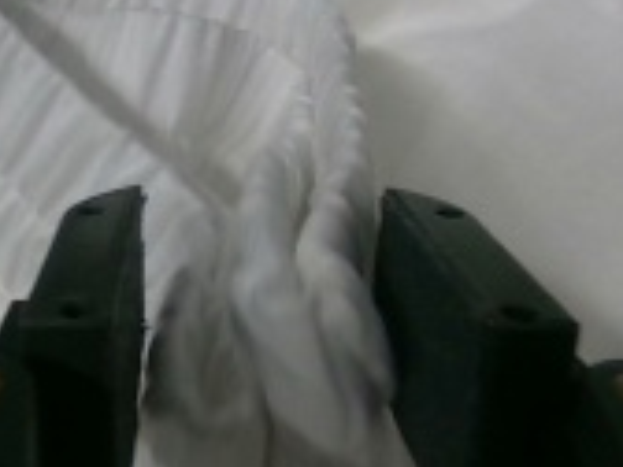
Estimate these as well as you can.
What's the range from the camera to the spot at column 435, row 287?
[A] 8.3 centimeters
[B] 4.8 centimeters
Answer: [A]
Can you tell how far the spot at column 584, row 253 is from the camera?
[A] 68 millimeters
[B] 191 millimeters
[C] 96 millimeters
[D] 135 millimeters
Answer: [B]
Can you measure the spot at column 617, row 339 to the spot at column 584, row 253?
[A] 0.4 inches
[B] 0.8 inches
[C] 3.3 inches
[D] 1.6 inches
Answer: [B]
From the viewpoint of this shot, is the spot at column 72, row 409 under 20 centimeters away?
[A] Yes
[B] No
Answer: [A]
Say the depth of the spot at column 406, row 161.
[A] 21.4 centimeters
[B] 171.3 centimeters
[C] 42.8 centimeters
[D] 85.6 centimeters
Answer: [A]
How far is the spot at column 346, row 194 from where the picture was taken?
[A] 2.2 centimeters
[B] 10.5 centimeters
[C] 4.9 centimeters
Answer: [B]
